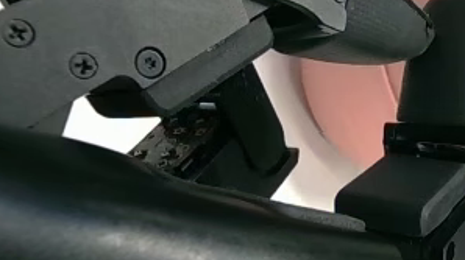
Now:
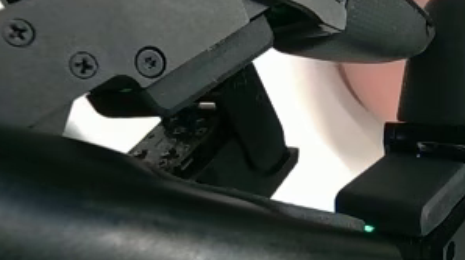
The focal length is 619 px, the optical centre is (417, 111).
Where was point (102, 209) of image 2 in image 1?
on the gripper
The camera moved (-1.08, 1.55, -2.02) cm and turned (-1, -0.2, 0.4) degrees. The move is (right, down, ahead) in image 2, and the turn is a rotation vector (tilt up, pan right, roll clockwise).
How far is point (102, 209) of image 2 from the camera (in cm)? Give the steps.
Same point in image 1: it moves with the camera, so can't triangulate
Estimated depth ≈ 5.8 cm
